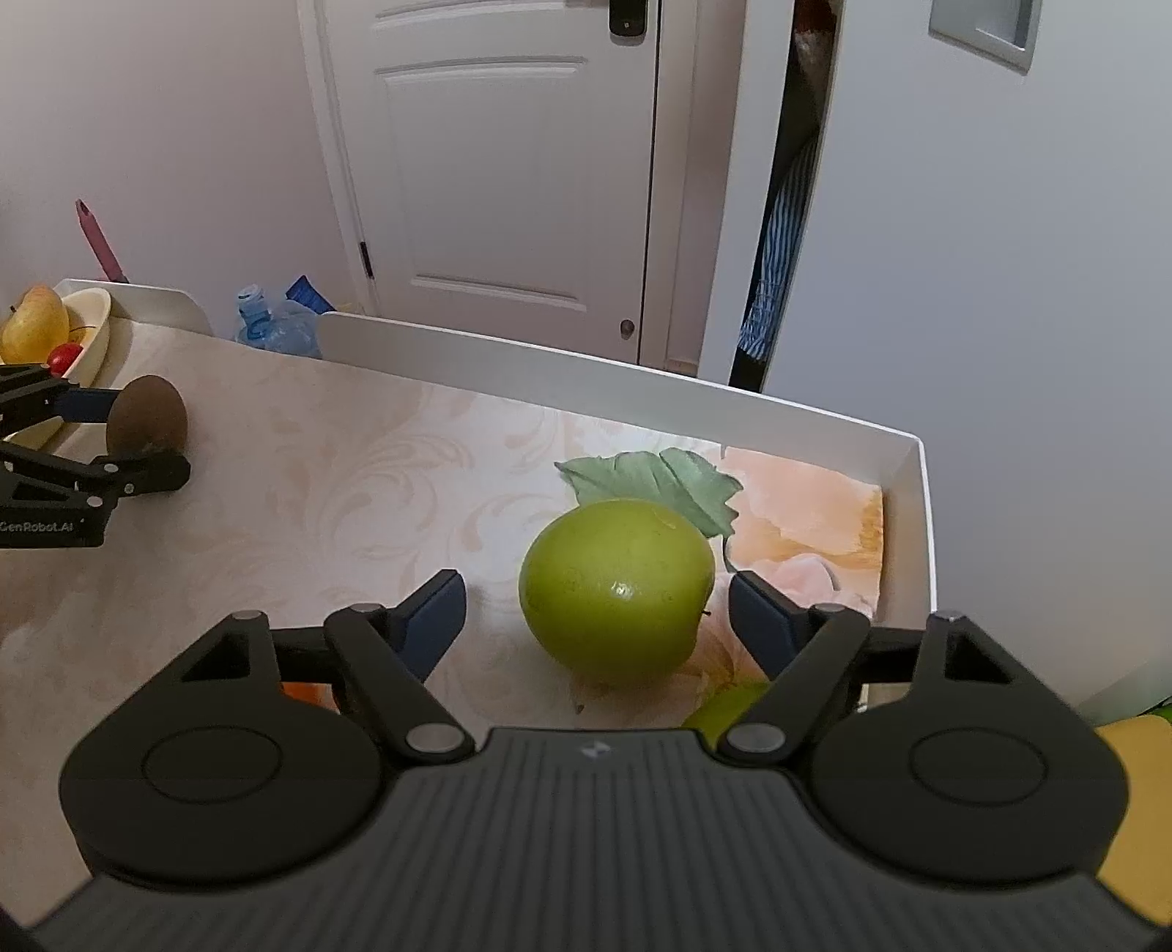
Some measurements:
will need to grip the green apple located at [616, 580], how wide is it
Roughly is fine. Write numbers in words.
five centimetres
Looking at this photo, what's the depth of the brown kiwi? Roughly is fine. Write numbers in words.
twenty centimetres
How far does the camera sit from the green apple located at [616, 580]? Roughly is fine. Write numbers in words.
thirteen centimetres
